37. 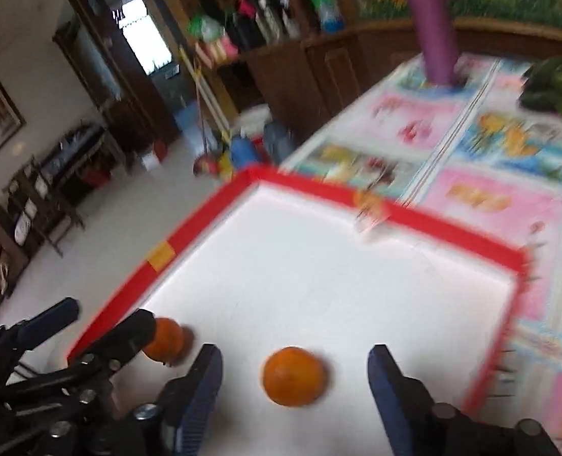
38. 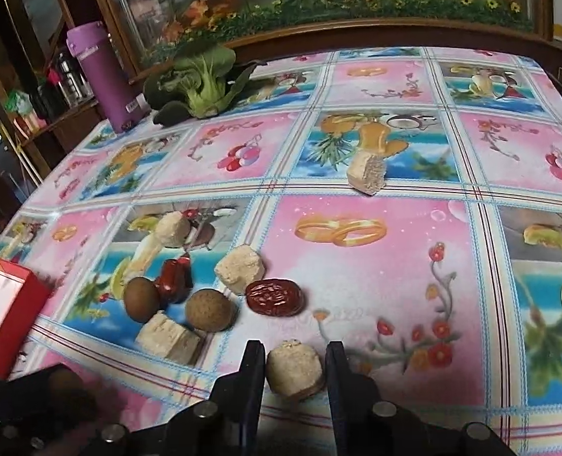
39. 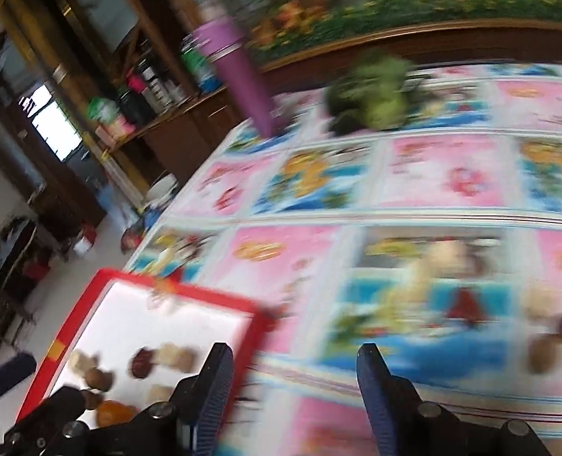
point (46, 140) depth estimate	271.6 cm
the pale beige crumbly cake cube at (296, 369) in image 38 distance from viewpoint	10.9 cm
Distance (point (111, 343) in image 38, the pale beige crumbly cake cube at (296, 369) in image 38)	12.1 cm
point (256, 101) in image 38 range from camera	37.9 cm
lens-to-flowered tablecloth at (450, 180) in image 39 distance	25.4 cm
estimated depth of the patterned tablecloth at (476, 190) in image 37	22.8 cm
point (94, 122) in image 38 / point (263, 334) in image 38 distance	155.2 cm
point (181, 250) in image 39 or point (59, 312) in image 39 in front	Point (181, 250) in image 39
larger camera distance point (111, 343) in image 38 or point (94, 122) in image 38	Point (94, 122) in image 38
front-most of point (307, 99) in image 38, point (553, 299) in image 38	Point (553, 299) in image 38
